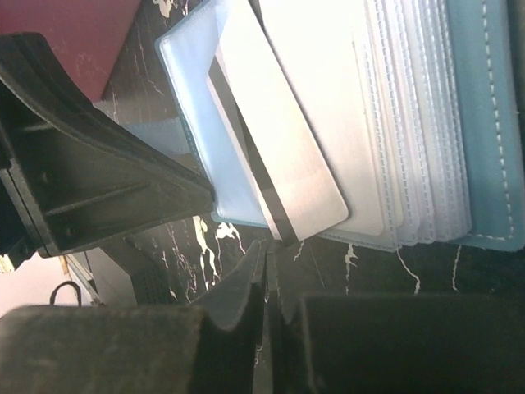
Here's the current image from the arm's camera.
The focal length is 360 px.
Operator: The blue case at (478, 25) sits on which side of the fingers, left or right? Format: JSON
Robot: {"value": "right"}
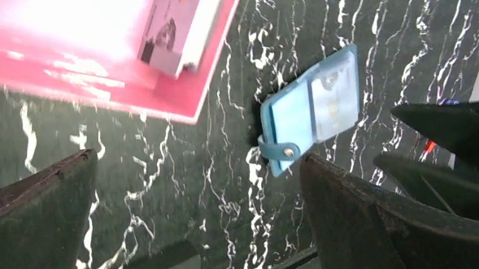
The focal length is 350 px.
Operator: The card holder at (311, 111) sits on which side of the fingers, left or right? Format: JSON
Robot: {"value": "right"}
